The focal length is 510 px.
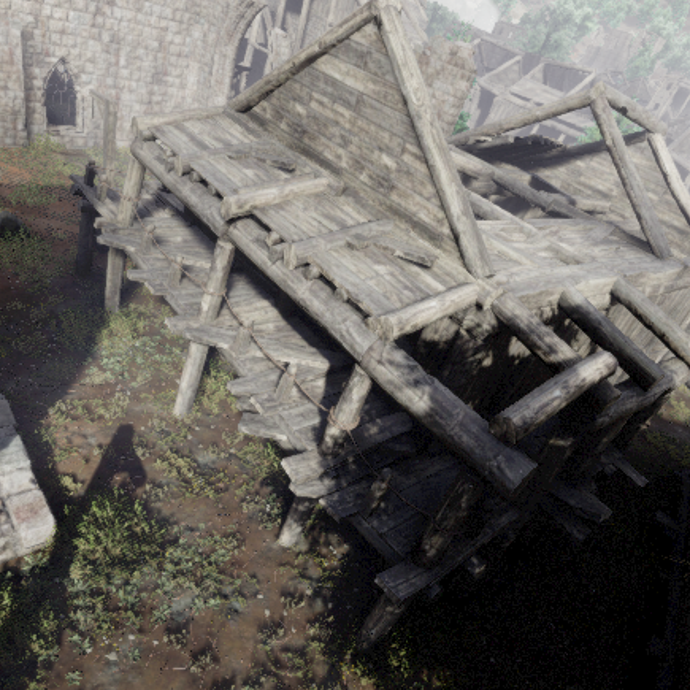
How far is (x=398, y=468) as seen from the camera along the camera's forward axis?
9.27 meters

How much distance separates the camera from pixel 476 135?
18.9 m

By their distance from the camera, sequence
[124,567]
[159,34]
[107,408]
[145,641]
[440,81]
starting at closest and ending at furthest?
[145,641]
[124,567]
[107,408]
[440,81]
[159,34]

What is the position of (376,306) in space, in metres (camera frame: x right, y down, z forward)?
(0.47, -0.56, 8.14)

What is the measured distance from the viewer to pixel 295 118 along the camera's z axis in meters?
12.0

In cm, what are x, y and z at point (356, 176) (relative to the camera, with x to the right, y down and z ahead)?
(18, -338, 1084)

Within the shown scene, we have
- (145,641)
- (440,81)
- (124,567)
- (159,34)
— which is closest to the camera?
(145,641)

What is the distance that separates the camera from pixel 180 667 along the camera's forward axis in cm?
748

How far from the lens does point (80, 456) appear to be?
1031 cm

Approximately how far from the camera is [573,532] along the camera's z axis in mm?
9046

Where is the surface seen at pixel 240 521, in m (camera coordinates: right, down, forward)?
(-2.19, 3.67, 10.09)

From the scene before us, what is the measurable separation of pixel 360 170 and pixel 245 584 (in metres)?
8.43

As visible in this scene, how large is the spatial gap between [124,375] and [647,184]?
62.4 ft

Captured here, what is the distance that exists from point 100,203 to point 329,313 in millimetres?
9023

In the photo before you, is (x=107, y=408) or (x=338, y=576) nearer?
(x=338, y=576)

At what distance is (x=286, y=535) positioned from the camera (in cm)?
974

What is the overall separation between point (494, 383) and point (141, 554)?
7706 millimetres

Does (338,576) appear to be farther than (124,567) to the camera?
Yes

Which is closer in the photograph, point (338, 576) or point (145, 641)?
point (145, 641)

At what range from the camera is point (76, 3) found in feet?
74.9

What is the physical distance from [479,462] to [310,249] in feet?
15.0

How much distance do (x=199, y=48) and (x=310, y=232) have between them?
75.6 feet

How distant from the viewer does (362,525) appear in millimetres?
8062
